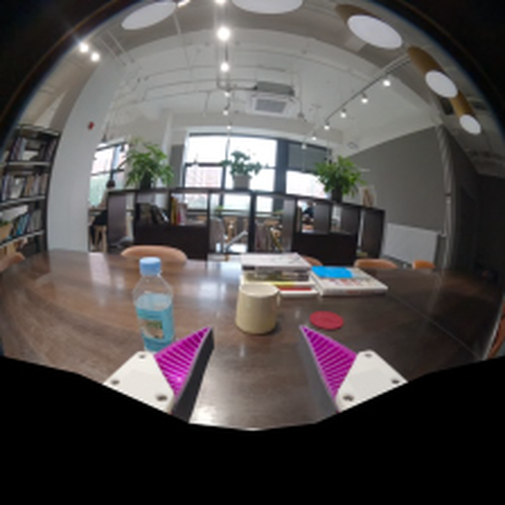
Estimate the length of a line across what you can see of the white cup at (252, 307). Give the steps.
Physical size ≈ 7.8 cm
Edges: (237, 305), (275, 310)
Apparent size = √((275 - 237)² + (310 - 305)²) = 38 px
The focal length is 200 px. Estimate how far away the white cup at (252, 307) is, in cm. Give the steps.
Depth = focal length · physical size / apparent size = 200 · 7.8 / 38 = 41.1 cm
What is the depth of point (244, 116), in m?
4.951
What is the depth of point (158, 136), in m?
4.645
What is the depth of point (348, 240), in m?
1.791
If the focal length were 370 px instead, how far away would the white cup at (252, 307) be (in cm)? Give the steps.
Depth = focal length · physical size / apparent size = 370 · 7.8 / 38 = 75.9 cm
